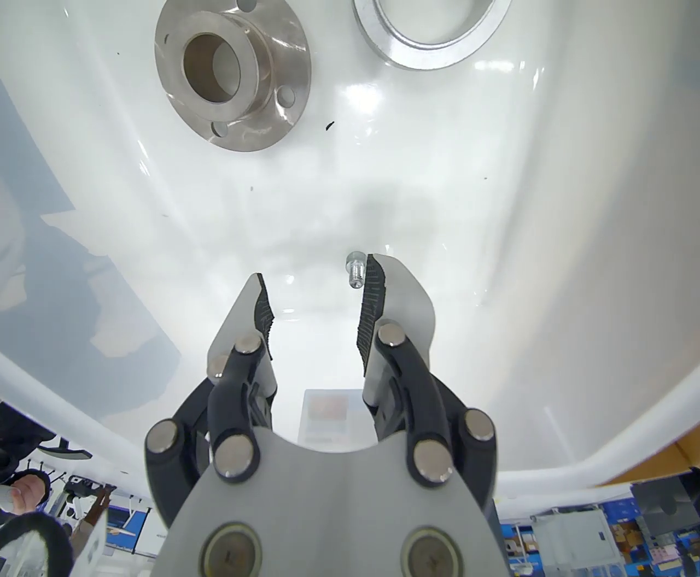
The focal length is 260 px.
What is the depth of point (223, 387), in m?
0.07
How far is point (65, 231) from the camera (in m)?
0.15
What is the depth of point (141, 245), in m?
0.15
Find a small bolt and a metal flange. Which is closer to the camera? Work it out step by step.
Small bolt: at (355, 268), depth ≈ 14.4 cm
Metal flange: at (232, 72), depth ≈ 9.1 cm
Compare the depths: 9.1 < 14.4
Answer: metal flange
